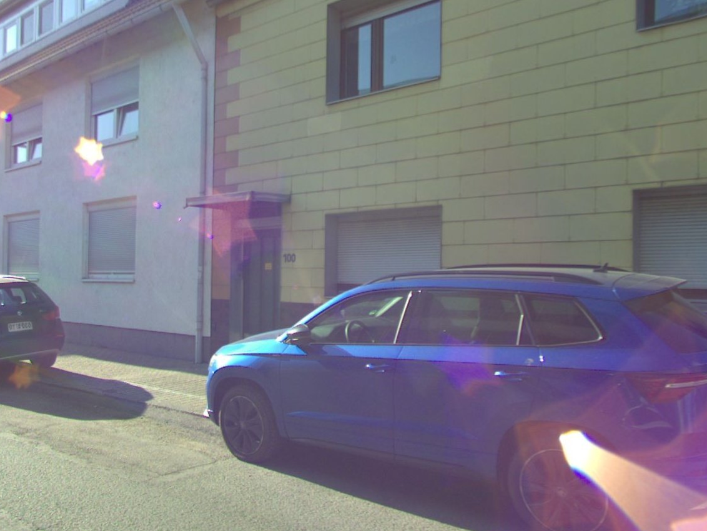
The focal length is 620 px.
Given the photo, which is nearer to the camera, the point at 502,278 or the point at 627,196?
the point at 627,196

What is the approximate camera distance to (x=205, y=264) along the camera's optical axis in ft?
33.9

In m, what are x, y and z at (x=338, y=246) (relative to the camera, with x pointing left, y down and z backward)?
(0.24, -0.27, -9.12)

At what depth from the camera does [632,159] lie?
6733 millimetres

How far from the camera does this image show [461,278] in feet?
25.3

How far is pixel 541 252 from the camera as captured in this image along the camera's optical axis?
7183 mm

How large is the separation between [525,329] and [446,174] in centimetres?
402

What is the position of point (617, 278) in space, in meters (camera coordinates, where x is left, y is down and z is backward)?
(-2.63, 0.13, -6.79)

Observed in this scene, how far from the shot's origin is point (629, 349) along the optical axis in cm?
384

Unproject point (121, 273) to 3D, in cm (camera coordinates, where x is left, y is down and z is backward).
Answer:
(463, 14, -1192)

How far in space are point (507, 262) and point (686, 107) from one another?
2.23m

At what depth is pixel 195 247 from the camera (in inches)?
414

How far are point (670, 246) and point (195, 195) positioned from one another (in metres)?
7.07

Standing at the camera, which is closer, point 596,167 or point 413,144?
point 596,167

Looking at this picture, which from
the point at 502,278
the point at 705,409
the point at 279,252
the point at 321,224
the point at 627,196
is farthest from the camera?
the point at 279,252

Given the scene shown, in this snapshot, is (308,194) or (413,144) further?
(308,194)

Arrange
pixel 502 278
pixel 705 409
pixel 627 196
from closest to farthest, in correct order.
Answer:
pixel 705 409 → pixel 627 196 → pixel 502 278

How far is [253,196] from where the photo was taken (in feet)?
32.0

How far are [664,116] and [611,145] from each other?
1.70 feet

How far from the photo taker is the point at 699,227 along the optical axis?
261 inches

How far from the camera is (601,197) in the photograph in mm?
6867

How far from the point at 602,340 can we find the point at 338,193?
533cm

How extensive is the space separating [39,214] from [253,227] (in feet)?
23.1
